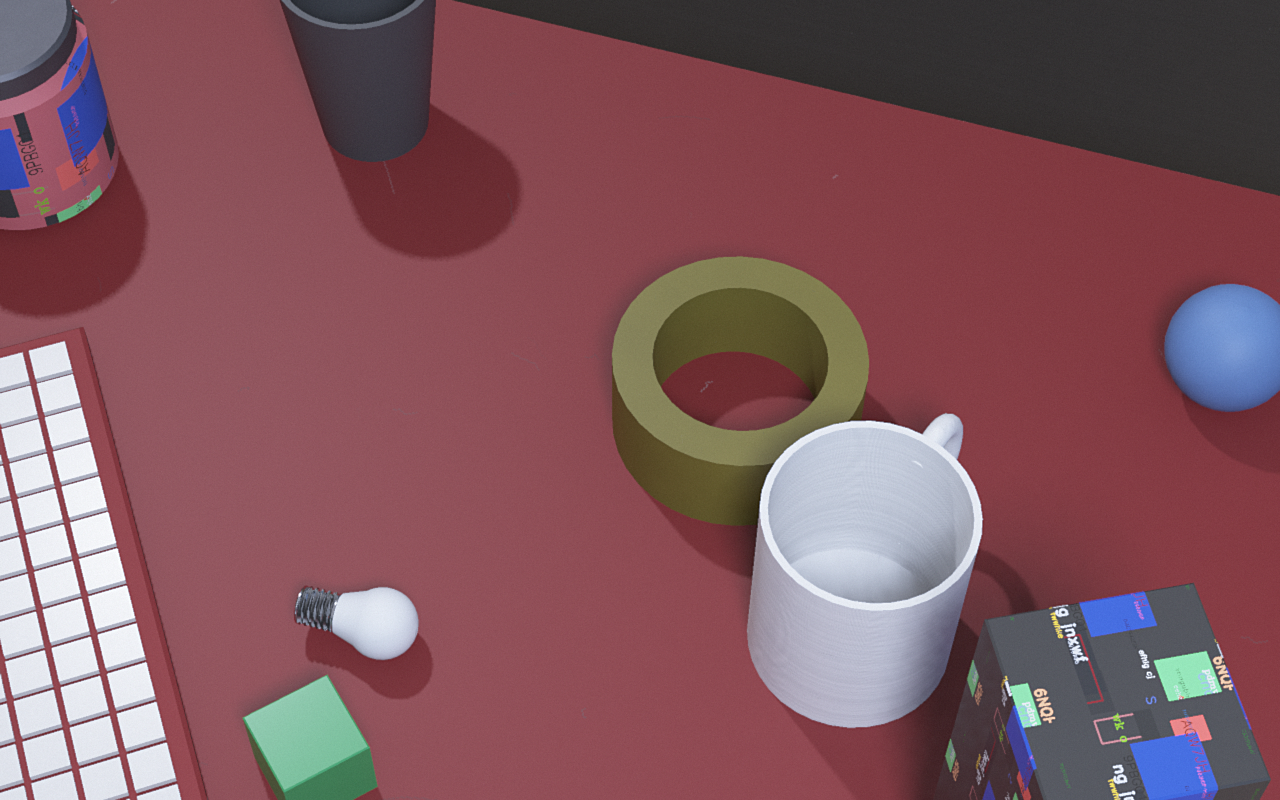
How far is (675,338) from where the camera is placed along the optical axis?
0.993 metres

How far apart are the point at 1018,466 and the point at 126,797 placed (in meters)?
0.406

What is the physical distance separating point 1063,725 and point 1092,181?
454mm

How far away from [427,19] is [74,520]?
27.6 centimetres

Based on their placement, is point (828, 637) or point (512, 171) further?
point (512, 171)

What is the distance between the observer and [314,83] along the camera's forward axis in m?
1.042

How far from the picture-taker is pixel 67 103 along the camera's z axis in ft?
3.294

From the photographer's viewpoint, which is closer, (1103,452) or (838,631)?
(838,631)

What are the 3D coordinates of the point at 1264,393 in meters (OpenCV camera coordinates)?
(0.273, -0.003, 0.973)

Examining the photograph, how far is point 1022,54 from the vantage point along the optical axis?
1.448m

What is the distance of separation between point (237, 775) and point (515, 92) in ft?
1.259

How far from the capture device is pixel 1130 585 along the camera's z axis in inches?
37.53

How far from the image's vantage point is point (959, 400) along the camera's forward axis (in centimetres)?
100.7

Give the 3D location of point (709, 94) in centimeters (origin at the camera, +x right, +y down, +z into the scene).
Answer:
(3.5, -15.2, 111.0)

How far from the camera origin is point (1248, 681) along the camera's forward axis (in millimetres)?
928

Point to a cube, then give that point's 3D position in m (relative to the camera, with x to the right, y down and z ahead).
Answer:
[311,746], at (-0.128, 0.135, 0.866)

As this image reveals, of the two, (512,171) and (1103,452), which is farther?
(512,171)

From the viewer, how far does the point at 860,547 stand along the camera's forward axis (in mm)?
955
